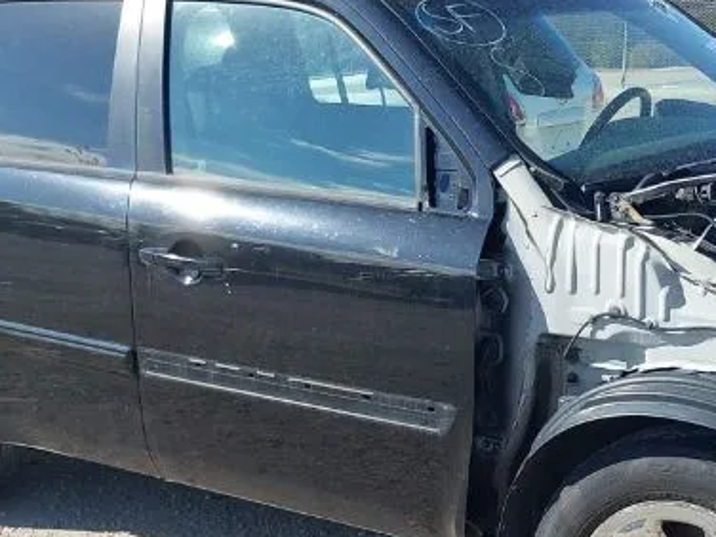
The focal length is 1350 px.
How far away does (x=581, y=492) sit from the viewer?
3.23 meters

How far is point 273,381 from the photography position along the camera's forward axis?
150 inches

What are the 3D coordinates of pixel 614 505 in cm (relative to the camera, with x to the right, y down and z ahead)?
(61, 57, 318)

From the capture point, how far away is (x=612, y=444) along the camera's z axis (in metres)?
3.27

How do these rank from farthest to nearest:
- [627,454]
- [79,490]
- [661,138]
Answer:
[79,490], [661,138], [627,454]

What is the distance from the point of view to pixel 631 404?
10.2 feet

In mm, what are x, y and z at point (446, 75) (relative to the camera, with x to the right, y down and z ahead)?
(235, -511, 3579)

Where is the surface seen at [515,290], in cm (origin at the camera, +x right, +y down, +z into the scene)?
(40, 6, 341)

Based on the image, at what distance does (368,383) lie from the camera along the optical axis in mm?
3613

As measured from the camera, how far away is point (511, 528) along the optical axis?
3411mm

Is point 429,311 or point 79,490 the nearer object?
point 429,311

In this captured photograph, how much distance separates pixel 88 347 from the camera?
4.21 meters

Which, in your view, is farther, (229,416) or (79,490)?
(79,490)

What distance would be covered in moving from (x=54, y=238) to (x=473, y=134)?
4.73 ft

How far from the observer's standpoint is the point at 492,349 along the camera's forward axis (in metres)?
3.43

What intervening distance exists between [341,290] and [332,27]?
0.76 metres

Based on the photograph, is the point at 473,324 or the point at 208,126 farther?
the point at 208,126

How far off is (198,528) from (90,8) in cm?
187

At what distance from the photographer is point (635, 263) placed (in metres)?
3.21

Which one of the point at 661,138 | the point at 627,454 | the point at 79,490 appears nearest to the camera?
the point at 627,454

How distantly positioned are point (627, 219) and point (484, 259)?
0.37 metres

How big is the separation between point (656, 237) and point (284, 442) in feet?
4.14

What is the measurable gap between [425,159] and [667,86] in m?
1.08
